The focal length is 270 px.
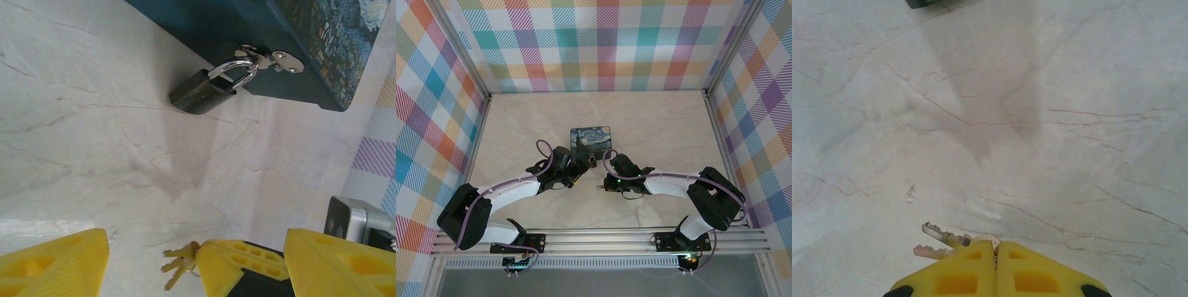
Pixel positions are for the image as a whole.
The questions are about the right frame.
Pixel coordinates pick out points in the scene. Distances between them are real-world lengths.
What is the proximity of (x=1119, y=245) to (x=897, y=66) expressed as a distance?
0.128 m

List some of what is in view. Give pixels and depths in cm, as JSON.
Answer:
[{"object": "key", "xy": [940, 237], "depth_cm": 13.4}]

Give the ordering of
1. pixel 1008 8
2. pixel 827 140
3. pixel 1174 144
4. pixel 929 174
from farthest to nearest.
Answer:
pixel 827 140 → pixel 929 174 → pixel 1008 8 → pixel 1174 144

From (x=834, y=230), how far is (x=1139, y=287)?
7.44 inches

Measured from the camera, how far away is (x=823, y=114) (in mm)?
180

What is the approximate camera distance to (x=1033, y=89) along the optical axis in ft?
0.334

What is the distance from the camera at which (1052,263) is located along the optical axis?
73mm

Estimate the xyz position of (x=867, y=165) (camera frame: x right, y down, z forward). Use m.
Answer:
(-0.074, 0.010, 0.160)

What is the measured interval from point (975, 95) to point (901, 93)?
0.046 metres

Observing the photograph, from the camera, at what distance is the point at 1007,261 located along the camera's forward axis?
74mm

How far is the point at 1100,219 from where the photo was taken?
9.3cm

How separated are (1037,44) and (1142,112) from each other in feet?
0.144

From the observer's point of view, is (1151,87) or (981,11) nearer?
(1151,87)

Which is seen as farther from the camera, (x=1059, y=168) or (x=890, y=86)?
(x=890, y=86)

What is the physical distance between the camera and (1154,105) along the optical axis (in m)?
0.082

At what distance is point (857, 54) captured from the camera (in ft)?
0.507

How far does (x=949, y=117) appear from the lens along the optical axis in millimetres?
124

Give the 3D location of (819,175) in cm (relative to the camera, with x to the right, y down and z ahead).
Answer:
(-12.2, 2.0, 19.1)
